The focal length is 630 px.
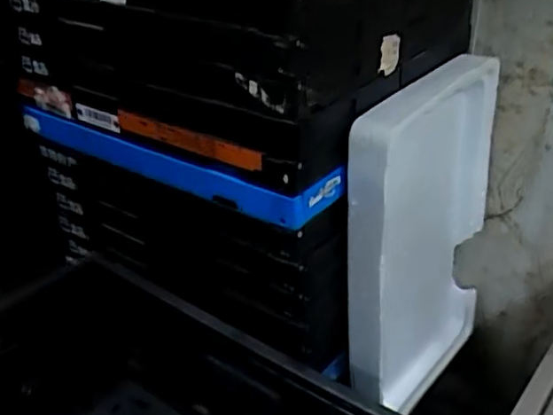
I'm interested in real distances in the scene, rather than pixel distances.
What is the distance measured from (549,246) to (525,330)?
0.142 m

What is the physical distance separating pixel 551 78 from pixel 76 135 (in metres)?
0.628

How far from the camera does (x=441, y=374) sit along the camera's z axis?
97.8 cm

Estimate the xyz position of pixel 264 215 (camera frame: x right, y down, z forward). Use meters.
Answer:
(-0.012, 0.009, 0.668)

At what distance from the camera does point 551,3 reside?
0.811 metres

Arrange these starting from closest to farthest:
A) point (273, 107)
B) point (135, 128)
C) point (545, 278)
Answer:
point (273, 107) → point (135, 128) → point (545, 278)

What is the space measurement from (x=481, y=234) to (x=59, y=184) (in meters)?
0.628

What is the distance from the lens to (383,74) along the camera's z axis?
27.37 inches

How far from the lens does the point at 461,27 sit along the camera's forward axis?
821 millimetres

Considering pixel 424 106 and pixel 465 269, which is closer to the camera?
pixel 424 106

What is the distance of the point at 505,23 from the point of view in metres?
0.855

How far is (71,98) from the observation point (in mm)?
791

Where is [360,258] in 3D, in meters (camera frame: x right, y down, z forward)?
(0.096, 0.058, 0.721)

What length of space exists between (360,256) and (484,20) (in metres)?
0.391

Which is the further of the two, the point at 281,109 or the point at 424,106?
the point at 424,106

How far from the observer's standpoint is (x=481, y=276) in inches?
39.29

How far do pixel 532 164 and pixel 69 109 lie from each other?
2.082ft

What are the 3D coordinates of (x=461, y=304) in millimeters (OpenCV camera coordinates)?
(303, 159, 1024)

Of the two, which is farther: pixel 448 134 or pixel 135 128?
pixel 448 134

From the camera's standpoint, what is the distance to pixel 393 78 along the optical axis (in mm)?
713

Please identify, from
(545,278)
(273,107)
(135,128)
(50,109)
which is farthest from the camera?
(545,278)

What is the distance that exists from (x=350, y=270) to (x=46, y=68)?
0.456 meters

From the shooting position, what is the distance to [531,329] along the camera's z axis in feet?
3.213
